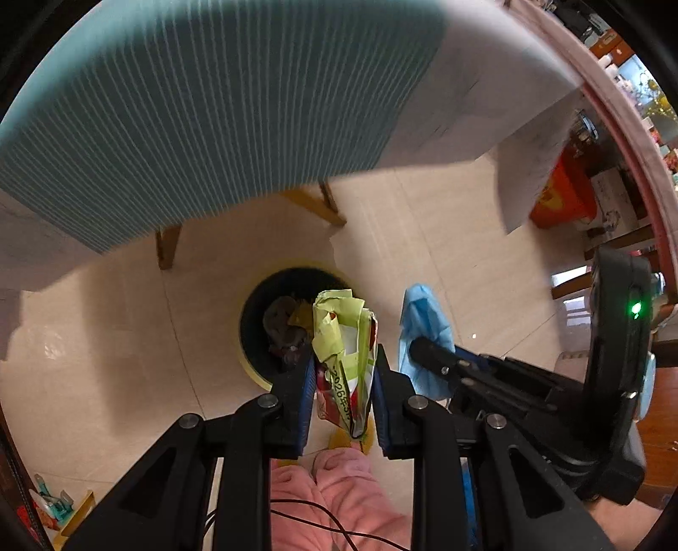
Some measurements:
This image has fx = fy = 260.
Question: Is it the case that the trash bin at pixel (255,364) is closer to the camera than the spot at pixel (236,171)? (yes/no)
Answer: No

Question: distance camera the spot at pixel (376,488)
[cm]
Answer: Measured from the camera, the spot at pixel (376,488) is 41.7 cm away.

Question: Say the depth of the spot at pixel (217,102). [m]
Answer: From the lens, the spot at pixel (217,102) is about 0.084 m away.

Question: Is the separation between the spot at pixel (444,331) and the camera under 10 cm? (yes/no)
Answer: No

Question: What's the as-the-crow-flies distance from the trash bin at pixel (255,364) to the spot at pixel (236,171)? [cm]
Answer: The Euclidean distance from the trash bin at pixel (255,364) to the spot at pixel (236,171) measures 37.1 cm.

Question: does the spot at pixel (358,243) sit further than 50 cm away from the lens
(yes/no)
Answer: Yes

